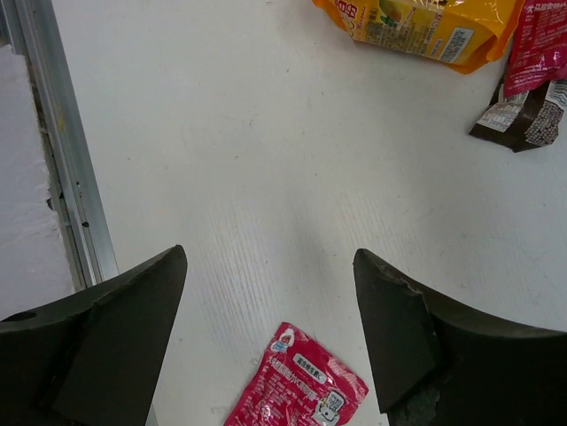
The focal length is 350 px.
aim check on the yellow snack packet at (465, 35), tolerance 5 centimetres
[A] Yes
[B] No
B
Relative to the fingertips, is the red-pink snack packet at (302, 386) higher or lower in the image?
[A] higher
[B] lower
B
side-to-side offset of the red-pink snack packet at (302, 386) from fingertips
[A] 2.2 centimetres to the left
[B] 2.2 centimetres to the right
B
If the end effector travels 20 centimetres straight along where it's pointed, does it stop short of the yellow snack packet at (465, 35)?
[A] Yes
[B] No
B
